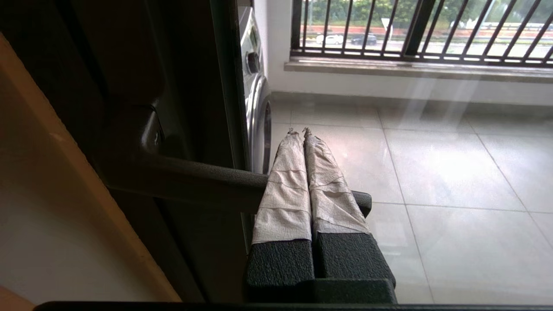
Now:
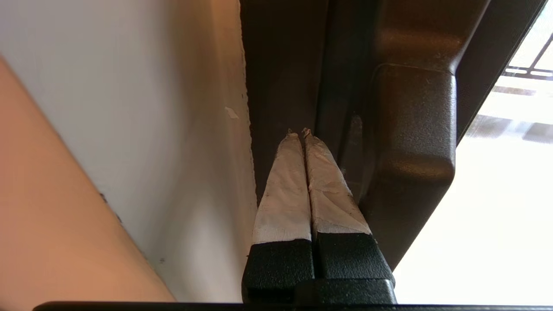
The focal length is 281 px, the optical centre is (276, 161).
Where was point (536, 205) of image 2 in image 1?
[461, 181]
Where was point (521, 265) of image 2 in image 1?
[451, 235]
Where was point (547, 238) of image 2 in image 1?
[470, 208]
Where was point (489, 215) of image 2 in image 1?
[424, 194]
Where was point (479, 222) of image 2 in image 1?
[415, 201]
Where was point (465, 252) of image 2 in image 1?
[405, 229]
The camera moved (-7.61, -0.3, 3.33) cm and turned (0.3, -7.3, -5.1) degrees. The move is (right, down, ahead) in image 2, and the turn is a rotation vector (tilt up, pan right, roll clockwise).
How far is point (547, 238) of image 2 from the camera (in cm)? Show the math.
Match in image 1: (470, 208)
Lens distortion: small
Corrected for the turn = (470, 208) rotated by (-0.3, 7.3, 5.1) degrees = (523, 235)
Parallax in x = 523 - 547 = -24 px
Pixels from centre = 523 - 276 = 247 px
Depth = (focal length * move right - pixels from centre * move ahead) / parallax = (281 * (-7.61) - 247 * 3.33) / (-24) = (-2138.41 - 822.51) / (-24) = -2960.92 / (-24) = 123.4 cm
